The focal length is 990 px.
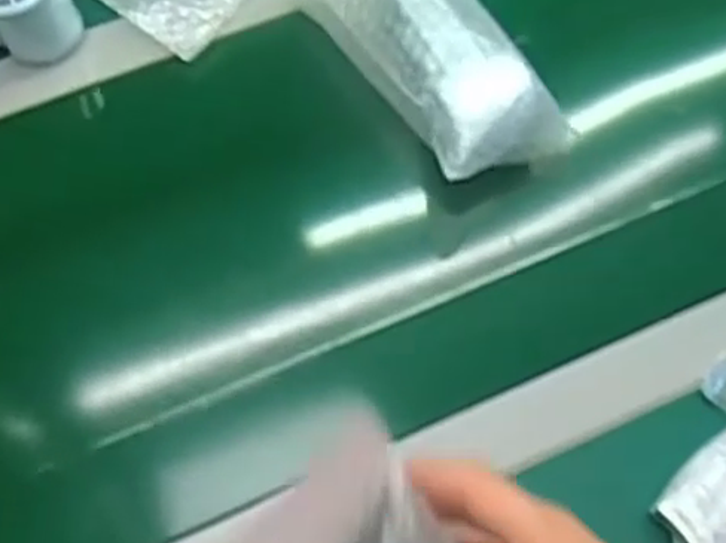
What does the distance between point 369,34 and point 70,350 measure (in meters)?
0.494

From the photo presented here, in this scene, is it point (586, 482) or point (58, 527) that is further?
point (58, 527)

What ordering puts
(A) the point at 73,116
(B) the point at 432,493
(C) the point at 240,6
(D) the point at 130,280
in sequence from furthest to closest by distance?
1. (D) the point at 130,280
2. (A) the point at 73,116
3. (C) the point at 240,6
4. (B) the point at 432,493

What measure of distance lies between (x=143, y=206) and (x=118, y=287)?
0.304 ft

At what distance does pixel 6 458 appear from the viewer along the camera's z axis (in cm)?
92.8

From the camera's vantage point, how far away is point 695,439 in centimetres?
55.0

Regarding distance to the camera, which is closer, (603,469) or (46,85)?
(603,469)

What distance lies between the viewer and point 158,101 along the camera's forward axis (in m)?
0.761

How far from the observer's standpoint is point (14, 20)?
0.640 meters

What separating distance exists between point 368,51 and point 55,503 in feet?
1.863

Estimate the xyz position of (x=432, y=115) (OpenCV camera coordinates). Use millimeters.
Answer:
(41, -93, 591)

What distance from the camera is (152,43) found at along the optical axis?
677mm

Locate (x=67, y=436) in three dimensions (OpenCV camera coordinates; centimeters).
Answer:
(-28.2, 15.8, 95.5)

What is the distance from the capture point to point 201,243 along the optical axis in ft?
3.245

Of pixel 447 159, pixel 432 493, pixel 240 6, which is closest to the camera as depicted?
pixel 432 493

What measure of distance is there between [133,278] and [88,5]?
0.359 m

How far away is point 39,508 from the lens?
941 millimetres

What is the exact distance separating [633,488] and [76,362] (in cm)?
59.3

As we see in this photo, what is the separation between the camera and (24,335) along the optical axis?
92.3 centimetres

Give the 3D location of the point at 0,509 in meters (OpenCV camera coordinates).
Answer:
(-0.334, 0.219, 0.923)

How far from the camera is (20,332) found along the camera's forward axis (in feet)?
3.024

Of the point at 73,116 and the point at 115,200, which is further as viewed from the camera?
the point at 115,200

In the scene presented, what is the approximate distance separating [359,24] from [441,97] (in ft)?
0.263
